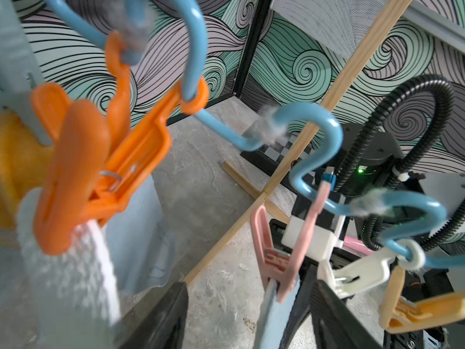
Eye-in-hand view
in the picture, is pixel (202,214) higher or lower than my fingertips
higher
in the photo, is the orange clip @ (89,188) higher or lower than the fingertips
higher
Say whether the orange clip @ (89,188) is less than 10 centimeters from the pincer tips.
yep
